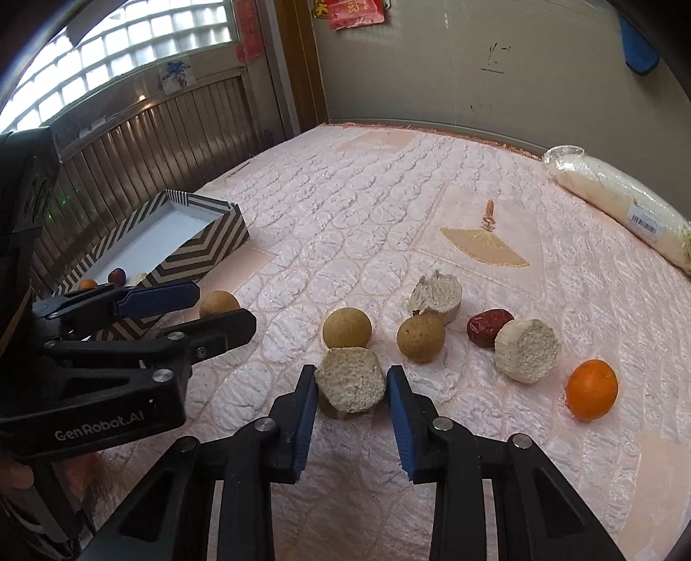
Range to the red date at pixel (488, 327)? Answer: 0.123 m
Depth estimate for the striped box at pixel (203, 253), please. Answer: 0.190 m
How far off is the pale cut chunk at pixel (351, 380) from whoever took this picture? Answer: 0.110 m
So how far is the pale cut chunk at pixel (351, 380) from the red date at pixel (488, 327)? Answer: 0.075 m
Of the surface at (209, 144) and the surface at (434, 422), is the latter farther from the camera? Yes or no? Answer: no
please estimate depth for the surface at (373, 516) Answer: 0.085 m
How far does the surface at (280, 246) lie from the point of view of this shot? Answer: 0.210 m
